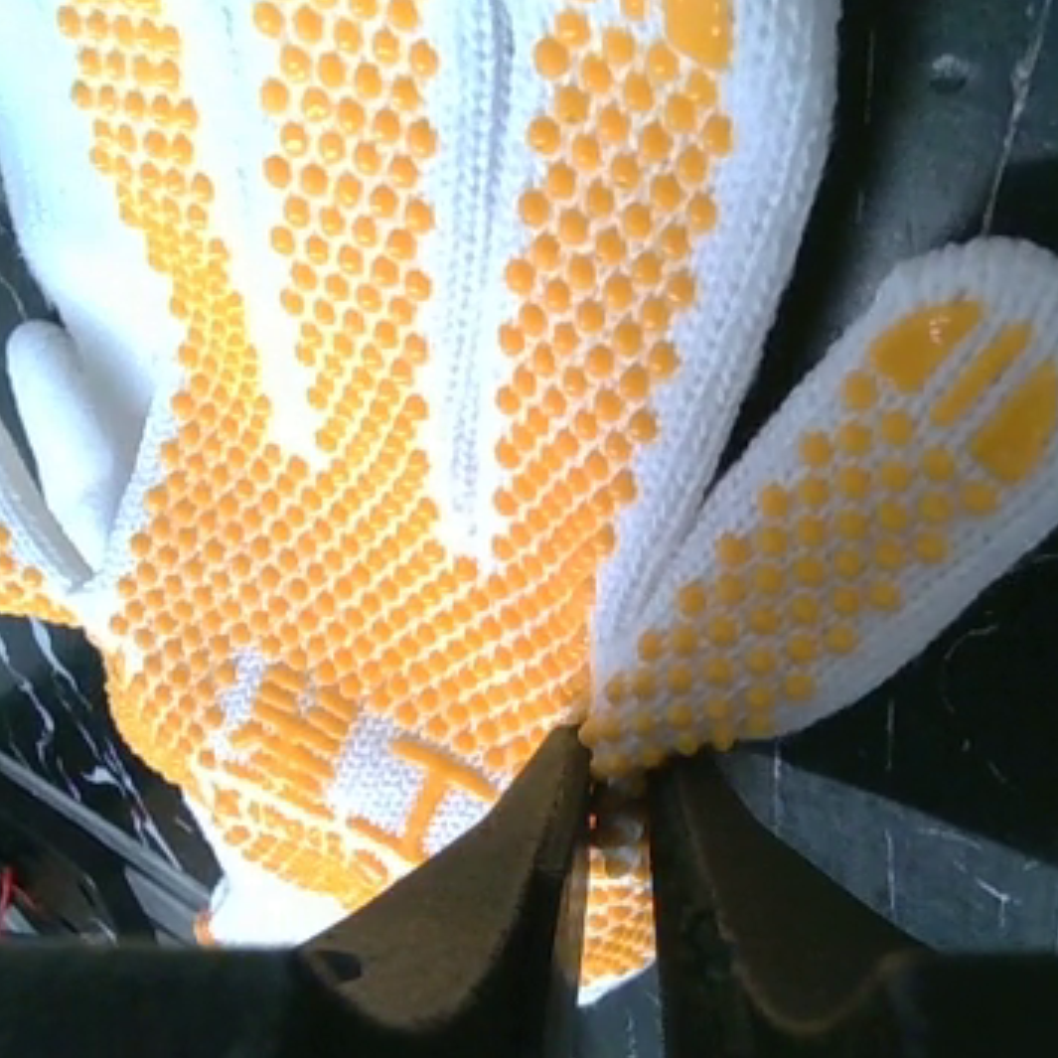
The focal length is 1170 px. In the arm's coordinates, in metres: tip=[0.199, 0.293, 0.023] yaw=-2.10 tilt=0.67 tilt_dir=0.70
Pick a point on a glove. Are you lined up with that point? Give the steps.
Glove: at (409, 177)
Going straight down, the gripper lands at: (674, 709)
Error right in the picture ≈ -0.025 m
Error up in the picture ≈ 0.069 m
Picture right, in the arm's axes = (cos(yaw), sin(yaw)) = (cos(-2.10), sin(-2.10)) = (-0.505, -0.863)
Picture up, in the arm's axes = (-sin(yaw), cos(yaw)) = (0.863, -0.505)
Move = error right · picture right + error up · picture up = -0.025 · (-0.505, -0.863) + 0.069 · (0.863, -0.505) = (0.072, -0.013) m
New position = tip + move = (0.199, 0.293) + (0.072, -0.013) = (0.271, 0.280) m
Length of the move = √(0.072² + (-0.013)²) = 0.073 m
Lined up (within 0.02 m)? 0.073 ≥ 0.02, so no
